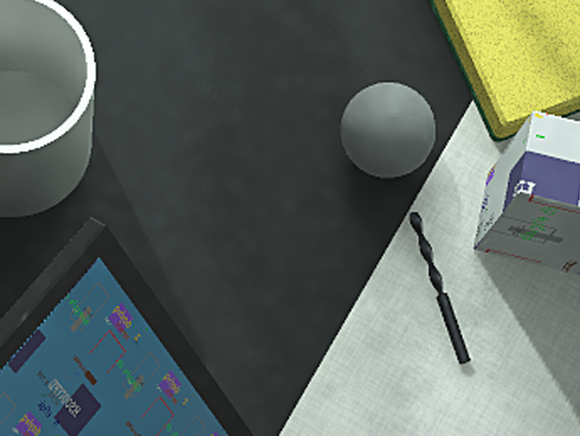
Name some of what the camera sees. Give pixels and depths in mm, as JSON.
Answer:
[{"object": "mug", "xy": [0, 96], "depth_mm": 868}]

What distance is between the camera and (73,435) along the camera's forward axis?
27.99 inches

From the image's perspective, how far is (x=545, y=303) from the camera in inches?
34.34

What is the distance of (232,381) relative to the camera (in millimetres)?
849

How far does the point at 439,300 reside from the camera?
862mm

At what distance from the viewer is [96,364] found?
0.70m

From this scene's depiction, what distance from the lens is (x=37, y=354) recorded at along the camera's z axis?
26.68 inches
